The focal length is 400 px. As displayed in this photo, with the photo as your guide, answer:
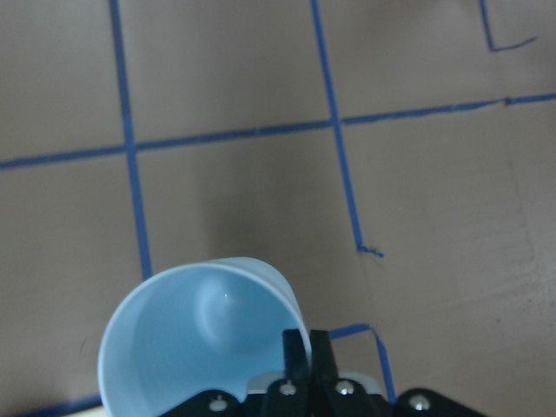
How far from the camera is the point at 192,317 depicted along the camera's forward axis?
20.8 centimetres

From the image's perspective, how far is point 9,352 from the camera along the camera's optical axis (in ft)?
1.256

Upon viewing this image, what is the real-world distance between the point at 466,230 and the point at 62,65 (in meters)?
0.511

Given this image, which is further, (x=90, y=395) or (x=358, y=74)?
(x=358, y=74)

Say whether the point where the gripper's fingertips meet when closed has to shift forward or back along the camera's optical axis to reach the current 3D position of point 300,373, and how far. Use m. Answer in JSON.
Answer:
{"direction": "back", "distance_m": 0.036}

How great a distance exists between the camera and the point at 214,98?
1.532 feet

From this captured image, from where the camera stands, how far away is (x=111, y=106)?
1.447 feet

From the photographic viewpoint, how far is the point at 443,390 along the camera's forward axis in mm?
468

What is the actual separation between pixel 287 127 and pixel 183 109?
121 millimetres

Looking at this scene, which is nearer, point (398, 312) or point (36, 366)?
point (36, 366)

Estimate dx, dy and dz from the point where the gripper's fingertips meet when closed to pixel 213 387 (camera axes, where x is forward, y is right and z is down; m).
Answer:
(0.035, -0.045, 0.028)

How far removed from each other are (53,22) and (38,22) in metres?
0.015

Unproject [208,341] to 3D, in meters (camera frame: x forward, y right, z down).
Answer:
(0.211, -0.038, 0.069)

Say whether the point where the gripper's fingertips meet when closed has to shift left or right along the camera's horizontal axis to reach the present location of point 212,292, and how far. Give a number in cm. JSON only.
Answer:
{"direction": "left", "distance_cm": 4.9}

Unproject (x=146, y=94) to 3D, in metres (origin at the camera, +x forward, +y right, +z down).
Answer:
(0.451, -0.150, -0.130)

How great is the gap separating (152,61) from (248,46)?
0.114 meters

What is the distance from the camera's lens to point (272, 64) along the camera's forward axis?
48.9cm

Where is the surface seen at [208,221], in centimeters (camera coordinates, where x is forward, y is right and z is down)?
(44.3, -7.9, 1.3)

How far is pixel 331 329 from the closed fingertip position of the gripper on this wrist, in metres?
0.305

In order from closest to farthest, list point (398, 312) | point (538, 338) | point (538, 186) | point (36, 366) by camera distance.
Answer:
point (36, 366), point (398, 312), point (538, 338), point (538, 186)

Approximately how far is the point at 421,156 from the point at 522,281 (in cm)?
20.6

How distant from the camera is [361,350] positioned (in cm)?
45.5

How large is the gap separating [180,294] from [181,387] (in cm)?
4.3

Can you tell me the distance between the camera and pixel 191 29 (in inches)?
18.64

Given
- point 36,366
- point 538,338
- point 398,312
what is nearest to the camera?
point 36,366

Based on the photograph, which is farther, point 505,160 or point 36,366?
point 505,160

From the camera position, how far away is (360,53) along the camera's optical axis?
51.7 cm
